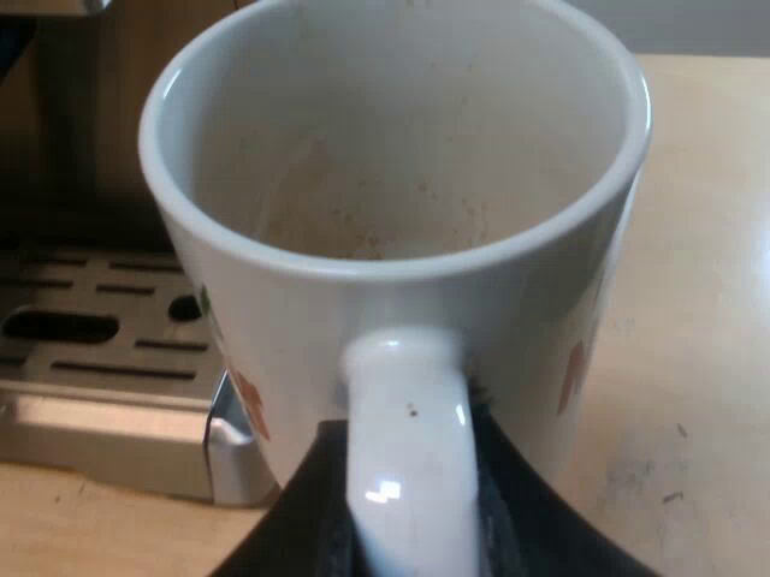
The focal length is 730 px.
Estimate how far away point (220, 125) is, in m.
0.141
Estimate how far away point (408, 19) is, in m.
0.148
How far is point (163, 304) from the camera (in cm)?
35.0
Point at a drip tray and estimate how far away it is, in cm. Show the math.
Position in the image: (96, 325)
Edges: (137, 254), (137, 489)
Size in pixels = 489 - 254 = 235 px
Physical size ≈ 11.6 cm
Distance = focal length · physical size / size in pixels = 730 · 11.6 / 235 = 36.0 cm
